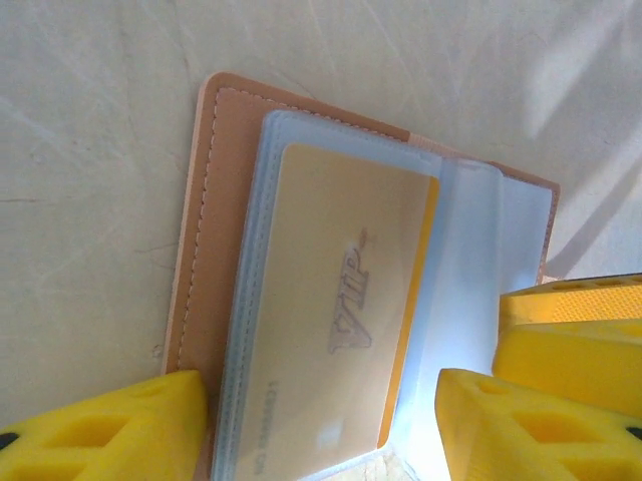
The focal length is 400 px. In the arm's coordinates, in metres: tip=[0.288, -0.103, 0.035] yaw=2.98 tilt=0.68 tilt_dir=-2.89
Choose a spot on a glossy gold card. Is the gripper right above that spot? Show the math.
Glossy gold card: at (353, 217)
Spot straight below the gripper: (311, 385)
Error right in the image: about 0.010 m
Error up in the image: about 0.040 m
Image right, in the arm's axes = (cos(yaw), sin(yaw)) = (cos(2.98), sin(2.98)) = (-0.987, 0.161)
Image up, in the arm's axes = (-sin(yaw), cos(yaw)) = (-0.161, -0.987)
Move = error right * image right + error up * image up = 0.010 * (-0.987, 0.161) + 0.040 * (-0.161, -0.987) = (-0.016, -0.038) m
New position = tip + move = (0.288, -0.103) + (-0.016, -0.038) = (0.272, -0.141) m
Distance to move = sqrt((-0.016)^2 + (-0.038)^2) = 0.041 m
Lined up (within 0.02 m)? 0.041 >= 0.02, so no
